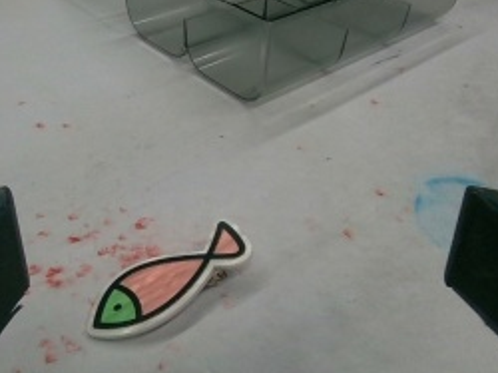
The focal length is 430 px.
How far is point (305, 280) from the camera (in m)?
0.148
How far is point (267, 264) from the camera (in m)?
0.152
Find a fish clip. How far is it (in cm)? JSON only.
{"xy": [174, 282], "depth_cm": 13.8}
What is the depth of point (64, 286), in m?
0.143
